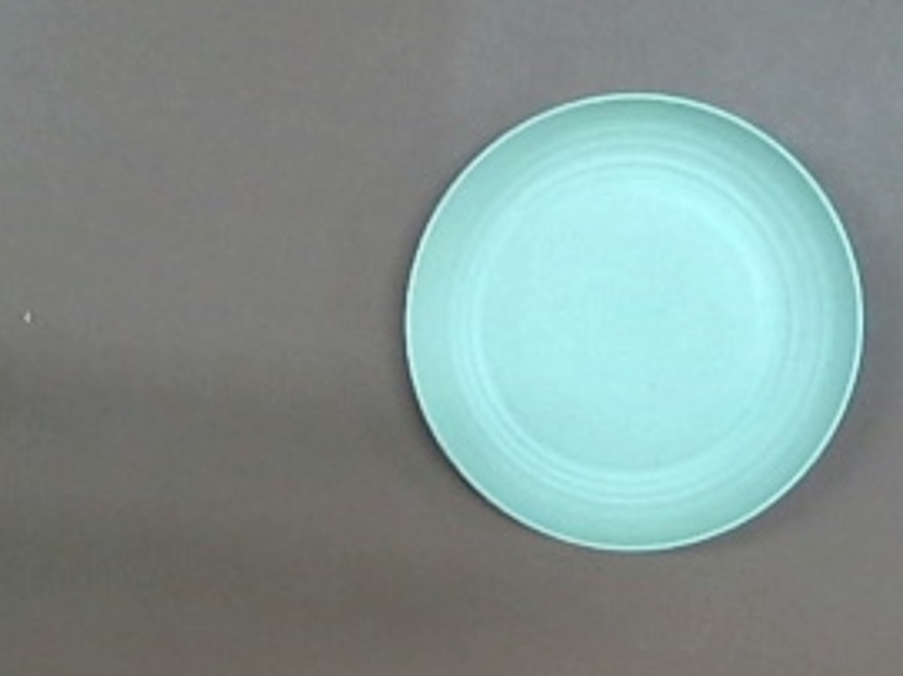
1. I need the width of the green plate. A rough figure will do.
Around 22 centimeters, I'd say.
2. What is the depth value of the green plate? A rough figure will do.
Maybe 65 centimeters.
